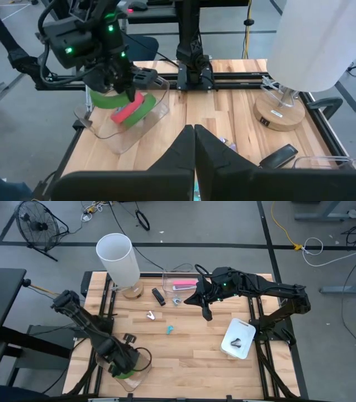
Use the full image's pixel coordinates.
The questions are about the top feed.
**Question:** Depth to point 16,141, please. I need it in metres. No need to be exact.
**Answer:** 1.61

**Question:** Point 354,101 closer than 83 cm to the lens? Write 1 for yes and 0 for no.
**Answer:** 0

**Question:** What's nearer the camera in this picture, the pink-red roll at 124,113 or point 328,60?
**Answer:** point 328,60

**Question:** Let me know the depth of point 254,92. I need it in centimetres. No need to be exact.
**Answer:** 64

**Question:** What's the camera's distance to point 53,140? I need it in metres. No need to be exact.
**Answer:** 1.58

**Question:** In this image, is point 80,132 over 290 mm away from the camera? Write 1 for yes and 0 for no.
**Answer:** 1

